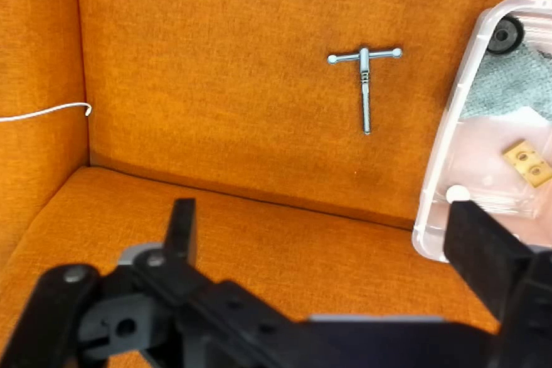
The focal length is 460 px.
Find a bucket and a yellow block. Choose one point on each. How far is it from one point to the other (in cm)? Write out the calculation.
Bucket: at (443, 139), depth ≈ 66.0 cm
Yellow block: at (529, 162), depth ≈ 76.1 cm
Gap across the image ≈ 18.9 cm
Depth gap = 76.1 − 66.0 = 10.1 cm
Distance = √(gap across the image² + depth gap²) = √(18.9² + 10.1²) = 21.4 cm
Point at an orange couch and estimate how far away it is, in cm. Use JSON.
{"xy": [214, 58], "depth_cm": 79.8}
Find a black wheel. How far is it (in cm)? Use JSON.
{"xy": [505, 35], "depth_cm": 65.8}
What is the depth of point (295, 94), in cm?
79.6
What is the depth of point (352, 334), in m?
0.093
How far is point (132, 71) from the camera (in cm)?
85.2
